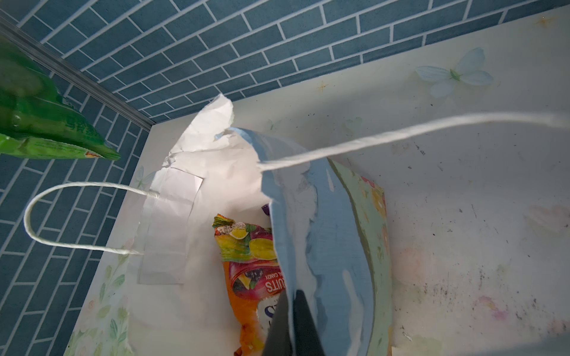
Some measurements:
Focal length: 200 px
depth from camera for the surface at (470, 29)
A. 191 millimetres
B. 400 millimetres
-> B. 400 millimetres
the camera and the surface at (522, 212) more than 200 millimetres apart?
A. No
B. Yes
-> B. Yes
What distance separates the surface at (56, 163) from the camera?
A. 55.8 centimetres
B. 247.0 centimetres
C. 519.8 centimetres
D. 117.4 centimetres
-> A. 55.8 centimetres
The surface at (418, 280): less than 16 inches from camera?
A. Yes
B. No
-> A. Yes
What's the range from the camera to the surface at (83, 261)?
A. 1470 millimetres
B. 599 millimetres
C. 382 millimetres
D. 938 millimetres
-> B. 599 millimetres
